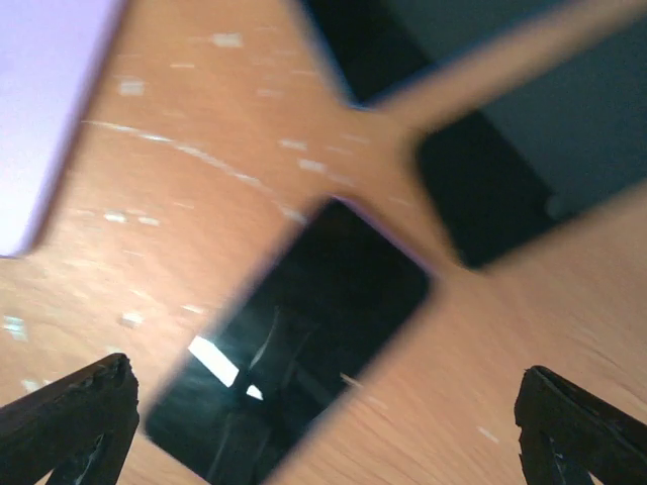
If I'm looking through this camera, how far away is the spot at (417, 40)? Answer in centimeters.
approx. 16.6 cm

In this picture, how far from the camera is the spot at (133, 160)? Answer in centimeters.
approx. 17.5 cm

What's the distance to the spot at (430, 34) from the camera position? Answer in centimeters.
approx. 16.6 cm

